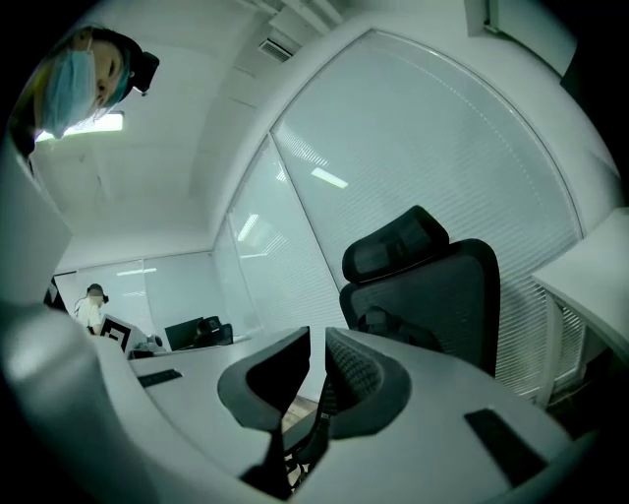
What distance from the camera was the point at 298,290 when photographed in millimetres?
1005

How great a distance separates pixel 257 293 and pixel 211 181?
222.0 cm

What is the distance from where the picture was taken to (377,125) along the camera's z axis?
54.6 cm

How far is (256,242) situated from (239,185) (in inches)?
29.72

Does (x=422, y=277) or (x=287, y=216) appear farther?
(x=287, y=216)

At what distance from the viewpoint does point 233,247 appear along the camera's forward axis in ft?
5.659

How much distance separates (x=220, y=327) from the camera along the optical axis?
1493 millimetres

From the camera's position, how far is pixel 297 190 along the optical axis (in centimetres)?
91.9

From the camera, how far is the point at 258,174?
1.221 metres

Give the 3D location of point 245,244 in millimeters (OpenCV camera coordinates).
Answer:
(-753, -91, 1480)

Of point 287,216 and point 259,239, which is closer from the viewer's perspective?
point 287,216

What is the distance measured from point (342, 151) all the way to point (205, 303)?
2.802 metres

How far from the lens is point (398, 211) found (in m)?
0.562

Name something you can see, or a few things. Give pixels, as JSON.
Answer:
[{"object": "bag", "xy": [378, 318]}]

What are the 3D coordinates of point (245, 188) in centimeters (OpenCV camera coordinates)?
(-75.4, -68.6, 141.3)

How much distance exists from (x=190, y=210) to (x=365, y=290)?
3560 mm

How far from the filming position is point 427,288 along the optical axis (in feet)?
1.183

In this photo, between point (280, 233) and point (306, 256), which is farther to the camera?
point (280, 233)
